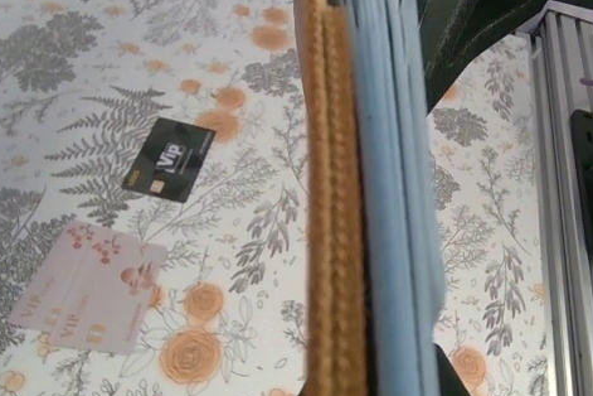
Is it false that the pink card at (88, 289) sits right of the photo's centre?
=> yes
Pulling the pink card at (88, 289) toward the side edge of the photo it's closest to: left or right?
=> left
